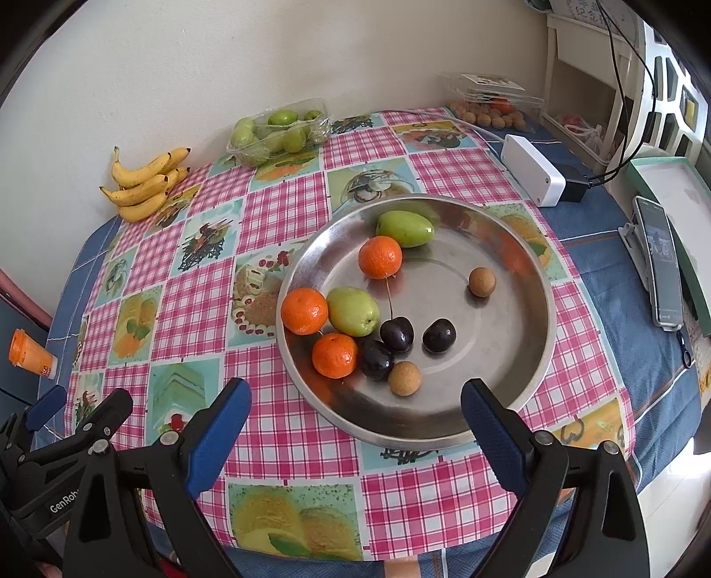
Which is narrower in reality: the dark cherry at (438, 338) or the green fruit at (354, 314)?
Answer:
the dark cherry
Does the orange at (305, 307) measure more than 7 centimeters in width?
Answer:
no
what's the camera-frame offset from the orange at (305, 307) to the green fruit at (354, 314) (left/right, up/down, forward/back)?
Answer:
3.7 centimeters right; 0.5 centimeters down; 0.7 centimeters forward
When the orange at (305, 307) is moved to the dark cherry, does it go right or left in the photo?
Answer:
right
